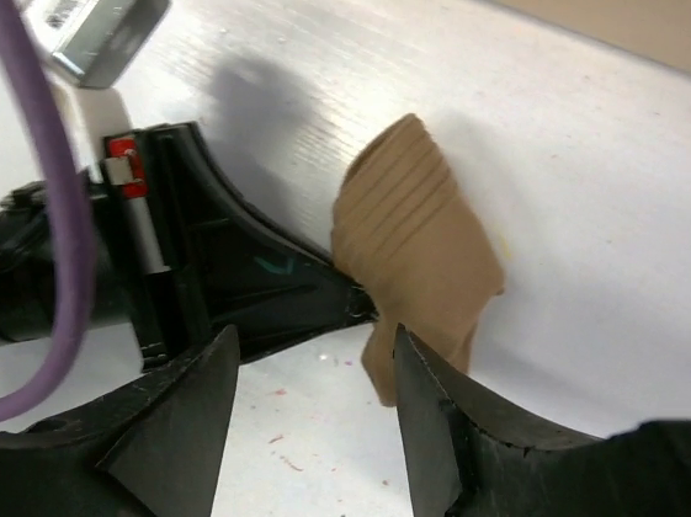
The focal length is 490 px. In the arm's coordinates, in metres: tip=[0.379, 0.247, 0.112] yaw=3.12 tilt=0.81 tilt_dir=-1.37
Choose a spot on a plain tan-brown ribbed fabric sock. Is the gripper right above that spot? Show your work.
Plain tan-brown ribbed fabric sock: pixel (410, 240)
Spot straight below the gripper: (358, 306)
Error right in the picture ≈ 0.024 m
Error up in the picture ≈ 0.031 m
Picture right, in the arm's axes = (cos(yaw), sin(yaw)) = (cos(3.12), sin(3.12)) = (-1.000, 0.022)
Picture up, in the arm's axes = (-sin(yaw), cos(yaw)) = (-0.022, -1.000)
Move = error right · picture right + error up · picture up = 0.024 · (-1.000, 0.022) + 0.031 · (-0.022, -1.000) = (-0.025, -0.030) m
New position = tip + move = (0.379, 0.247) + (-0.025, -0.030) = (0.354, 0.217) m
Length of the move = √((-0.025)² + (-0.030)²) = 0.039 m
Lined up (within 0.02 m)? 0.039 ≥ 0.02, so no
